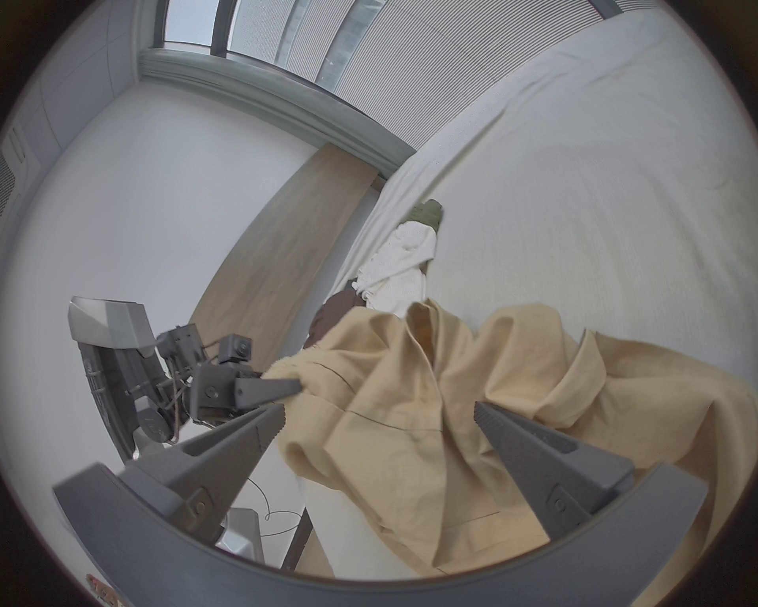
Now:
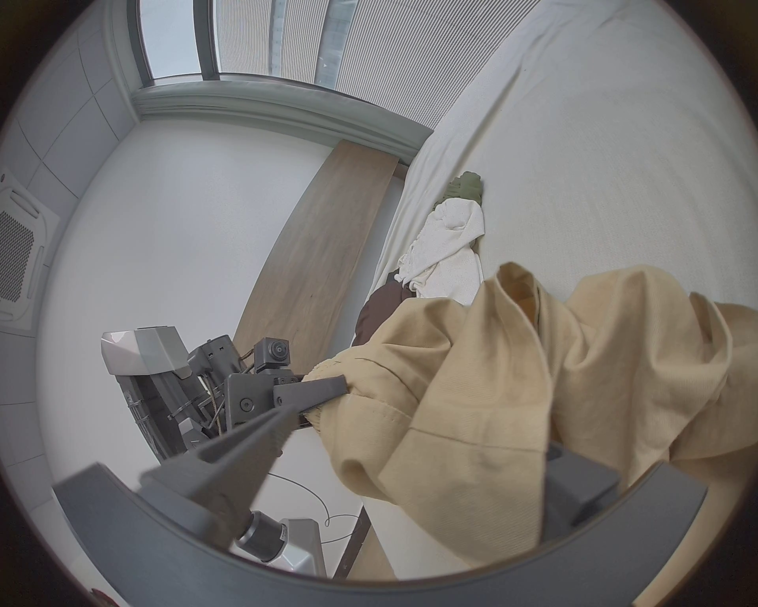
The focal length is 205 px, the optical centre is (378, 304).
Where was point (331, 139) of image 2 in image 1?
[318, 140]
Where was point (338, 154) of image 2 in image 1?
[321, 156]
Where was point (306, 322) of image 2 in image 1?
[263, 317]
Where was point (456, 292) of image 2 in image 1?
[399, 306]
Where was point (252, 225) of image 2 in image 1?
[224, 211]
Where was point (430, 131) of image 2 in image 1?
[413, 151]
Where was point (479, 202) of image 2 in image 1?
[435, 228]
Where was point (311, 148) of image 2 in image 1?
[297, 145]
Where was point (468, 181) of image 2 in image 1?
[430, 208]
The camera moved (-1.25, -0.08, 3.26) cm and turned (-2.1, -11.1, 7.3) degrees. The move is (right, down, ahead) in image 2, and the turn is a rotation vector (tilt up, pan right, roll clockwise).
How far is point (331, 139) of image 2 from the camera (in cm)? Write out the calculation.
Match in image 1: (318, 140)
Lens distortion: too large to triangulate
Depth by eye ~ 105.2 cm
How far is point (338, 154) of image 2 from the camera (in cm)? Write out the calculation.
Match in image 1: (321, 156)
Lens distortion: too large to triangulate
Depth by eye ~ 101.8 cm
